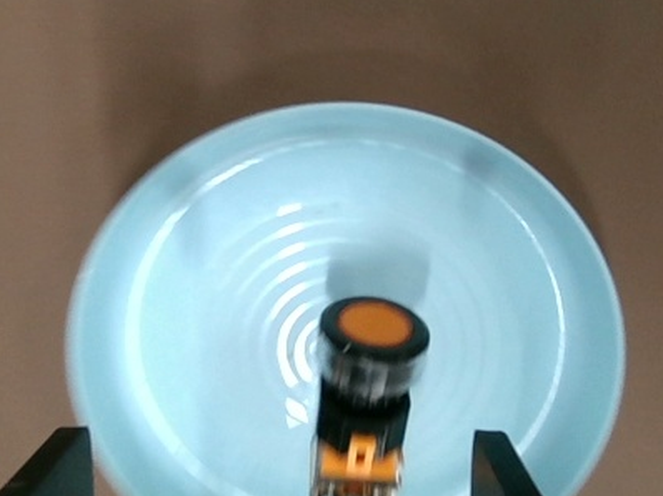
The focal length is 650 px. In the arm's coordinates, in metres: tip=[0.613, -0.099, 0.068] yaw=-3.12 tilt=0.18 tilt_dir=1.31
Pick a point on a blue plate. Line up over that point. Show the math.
Blue plate: at (297, 208)
Spot straight below the gripper: (302, 352)
Error right in the image ≈ 0.000 m
Error up in the image ≈ 0.053 m
Image right, in the arm's axes = (cos(yaw), sin(yaw)) = (cos(-3.12), sin(-3.12)) = (-1.000, -0.022)
Image up, in the arm's axes = (-sin(yaw), cos(yaw)) = (0.022, -1.000)
Move = error right × image right + error up × image up = 0.000 × (-1.000, -0.022) + 0.053 × (0.022, -1.000) = (0.001, -0.053) m
Target = tip + move = (0.613, -0.099) + (0.001, -0.053) = (0.614, -0.152) m
Length of the move = √(0.001² + (-0.053)²) = 0.053 m
Lined up before moving (within 0.02 m)? 0.053 ≥ 0.02, so no
